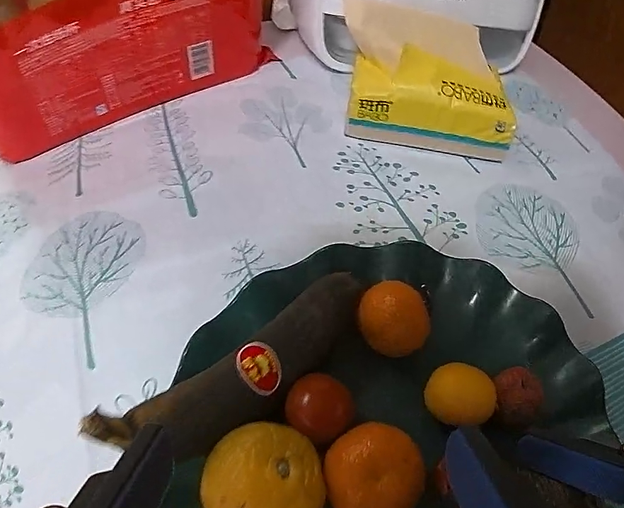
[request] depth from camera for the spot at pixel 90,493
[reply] 3 inches
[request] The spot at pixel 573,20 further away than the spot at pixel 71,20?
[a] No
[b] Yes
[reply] b
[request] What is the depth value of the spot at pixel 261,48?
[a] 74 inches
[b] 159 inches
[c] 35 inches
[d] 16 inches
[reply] d
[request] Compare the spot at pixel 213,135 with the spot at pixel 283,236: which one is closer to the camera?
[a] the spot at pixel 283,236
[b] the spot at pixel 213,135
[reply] a
